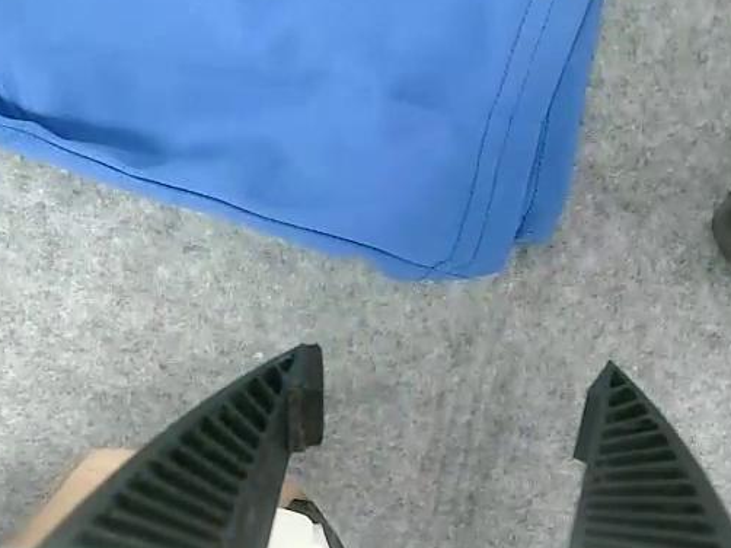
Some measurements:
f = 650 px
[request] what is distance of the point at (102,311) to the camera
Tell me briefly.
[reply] In camera coordinates, the point at (102,311) has a depth of 8.7 inches.
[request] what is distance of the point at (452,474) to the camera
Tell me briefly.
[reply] In camera coordinates, the point at (452,474) has a depth of 9.4 inches.
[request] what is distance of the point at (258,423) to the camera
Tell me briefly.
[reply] In camera coordinates, the point at (258,423) has a depth of 4.4 inches.
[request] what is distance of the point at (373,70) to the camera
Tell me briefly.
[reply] In camera coordinates, the point at (373,70) has a depth of 8.4 inches.
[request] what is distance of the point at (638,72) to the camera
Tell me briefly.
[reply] In camera coordinates, the point at (638,72) has a depth of 8.6 inches.
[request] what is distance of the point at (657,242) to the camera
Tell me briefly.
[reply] In camera coordinates, the point at (657,242) has a depth of 9.0 inches.
